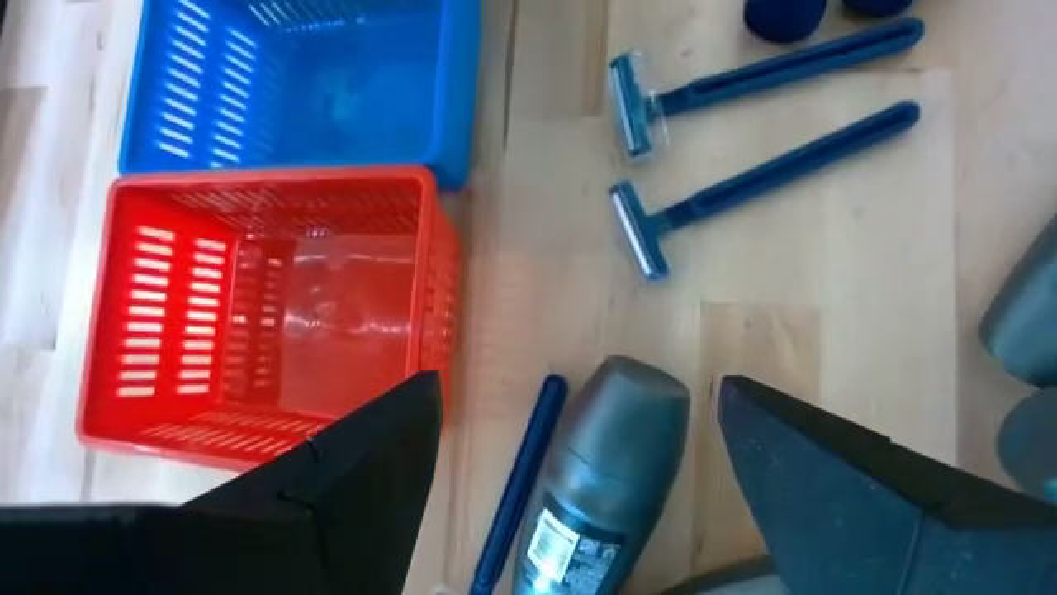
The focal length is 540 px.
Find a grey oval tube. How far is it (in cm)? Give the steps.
Pixel: (605, 463)
Edges: (544, 466), (662, 509)
Apparent span = √((662 - 544)² + (509 - 466)²) = 126 px
Actual span ≈ 4.3 cm
Distance from the camera = focal length · actual span / apparent span = 540 · 4.3 / 126 = 18.4 cm
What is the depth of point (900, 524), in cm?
6.1
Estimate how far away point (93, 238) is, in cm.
30.5
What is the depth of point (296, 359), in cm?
25.7
